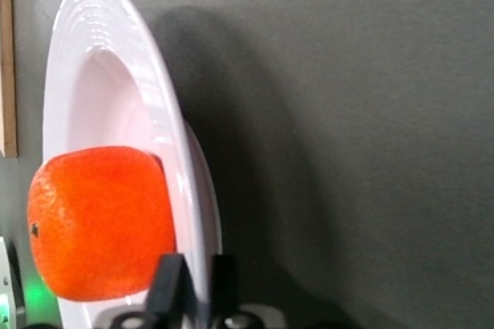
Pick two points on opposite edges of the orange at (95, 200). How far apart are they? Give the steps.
Real span ≈ 6.0 cm
Opposite edges: (87, 148), (112, 298)
Span in pixels = √((112 - 87)² + (298 - 148)²) = 152 px
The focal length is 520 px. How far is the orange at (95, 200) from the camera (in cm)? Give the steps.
Depth = focal length × real span / span in pixels = 520 × 6.0 / 152 = 20.5 cm
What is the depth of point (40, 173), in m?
0.213
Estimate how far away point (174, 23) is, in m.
0.225
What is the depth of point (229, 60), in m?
0.187
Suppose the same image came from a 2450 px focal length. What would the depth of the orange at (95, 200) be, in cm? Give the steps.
Depth = focal length × real span / span in pixels = 2450 × 6.0 / 152 = 96.7 cm
